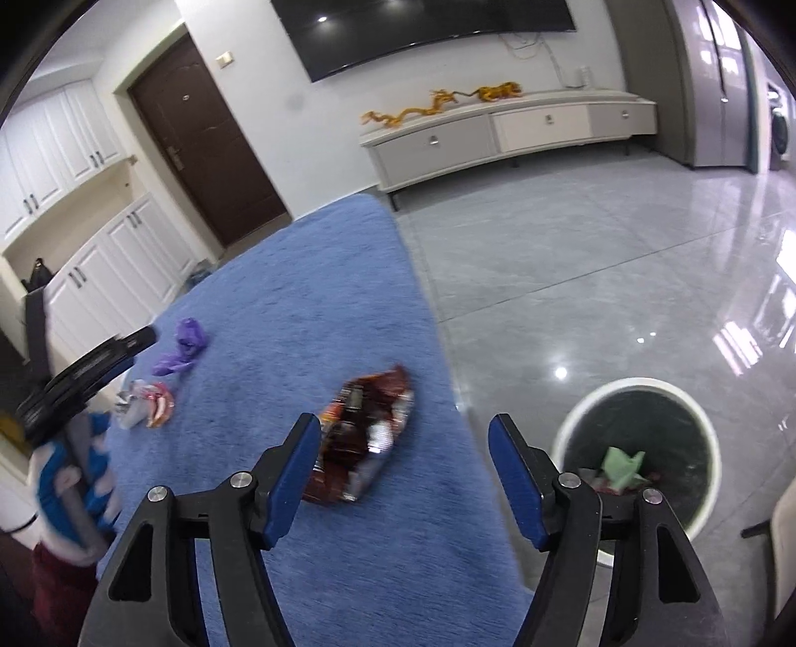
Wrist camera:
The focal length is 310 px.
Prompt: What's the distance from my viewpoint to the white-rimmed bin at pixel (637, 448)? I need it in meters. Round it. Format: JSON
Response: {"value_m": 0.37}

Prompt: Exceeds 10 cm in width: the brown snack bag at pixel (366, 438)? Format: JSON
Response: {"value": false}

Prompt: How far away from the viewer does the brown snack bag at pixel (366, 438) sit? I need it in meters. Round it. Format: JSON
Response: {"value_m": 0.16}

